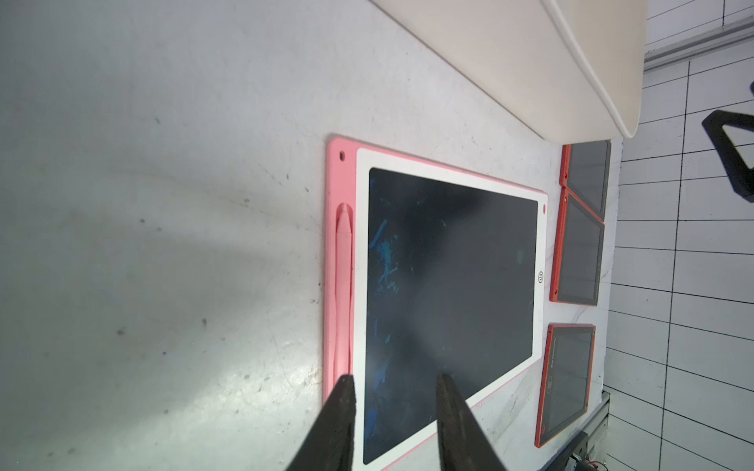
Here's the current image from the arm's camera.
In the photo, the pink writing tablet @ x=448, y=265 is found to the right of the gripper.
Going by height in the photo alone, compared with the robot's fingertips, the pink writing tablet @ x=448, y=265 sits higher.
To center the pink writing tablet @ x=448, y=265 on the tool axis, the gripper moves 0.046 meters right and 0.024 meters down.
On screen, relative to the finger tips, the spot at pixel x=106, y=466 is lower.
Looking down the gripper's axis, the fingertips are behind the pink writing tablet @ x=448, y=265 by 0.111 meters.
